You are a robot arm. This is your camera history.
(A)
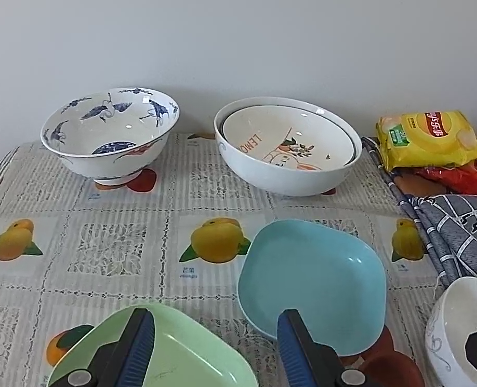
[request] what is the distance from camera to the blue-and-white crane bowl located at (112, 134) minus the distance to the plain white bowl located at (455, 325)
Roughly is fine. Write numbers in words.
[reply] one hundred eighty-eight millimetres
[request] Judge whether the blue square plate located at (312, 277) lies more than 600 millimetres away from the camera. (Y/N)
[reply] N
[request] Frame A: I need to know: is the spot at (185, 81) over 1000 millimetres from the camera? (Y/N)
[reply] N
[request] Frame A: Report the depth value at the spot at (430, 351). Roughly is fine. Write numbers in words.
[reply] two hundred twenty-eight millimetres
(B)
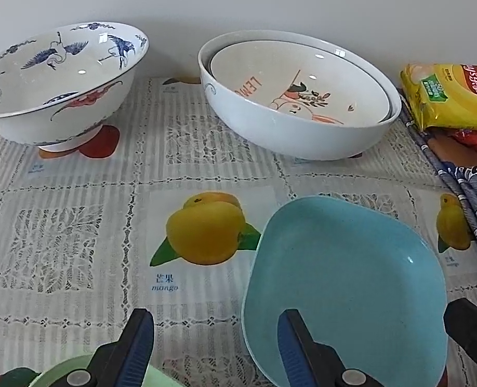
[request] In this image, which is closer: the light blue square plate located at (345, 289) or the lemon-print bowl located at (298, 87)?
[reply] the light blue square plate
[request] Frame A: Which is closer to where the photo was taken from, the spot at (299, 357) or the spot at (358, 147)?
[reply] the spot at (299, 357)
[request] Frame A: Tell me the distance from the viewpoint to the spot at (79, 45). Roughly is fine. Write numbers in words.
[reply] four hundred one millimetres
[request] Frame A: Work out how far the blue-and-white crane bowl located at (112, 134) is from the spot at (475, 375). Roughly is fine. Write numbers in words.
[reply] five hundred sixty-nine millimetres
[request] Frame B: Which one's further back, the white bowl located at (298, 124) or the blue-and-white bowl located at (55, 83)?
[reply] the blue-and-white bowl
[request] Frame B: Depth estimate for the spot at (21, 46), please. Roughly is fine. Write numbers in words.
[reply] two hundred sixty-five millimetres
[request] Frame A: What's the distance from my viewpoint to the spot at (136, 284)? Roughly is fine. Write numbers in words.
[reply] two hundred ninety-one millimetres
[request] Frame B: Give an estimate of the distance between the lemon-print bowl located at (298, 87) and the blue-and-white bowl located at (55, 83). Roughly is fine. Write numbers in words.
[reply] two hundred seventy-six millimetres
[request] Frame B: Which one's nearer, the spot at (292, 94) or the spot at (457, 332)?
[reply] the spot at (457, 332)
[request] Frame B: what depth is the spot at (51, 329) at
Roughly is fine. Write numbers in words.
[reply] one hundred sixty-four millimetres
